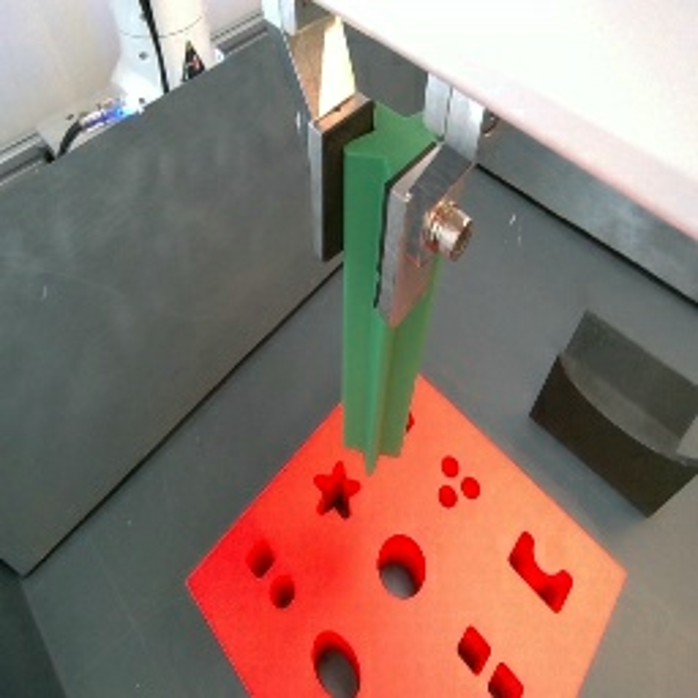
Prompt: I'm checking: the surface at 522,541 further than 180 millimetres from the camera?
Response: Yep

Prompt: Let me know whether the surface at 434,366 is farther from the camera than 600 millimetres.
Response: Nope

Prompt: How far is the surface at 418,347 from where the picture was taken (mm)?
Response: Roughly 179 millimetres

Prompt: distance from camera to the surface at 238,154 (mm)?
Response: Roughly 447 millimetres

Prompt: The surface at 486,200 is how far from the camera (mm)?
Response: Roughly 583 millimetres

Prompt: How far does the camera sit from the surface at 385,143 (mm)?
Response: Roughly 135 millimetres

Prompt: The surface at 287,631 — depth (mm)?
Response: Roughly 292 millimetres

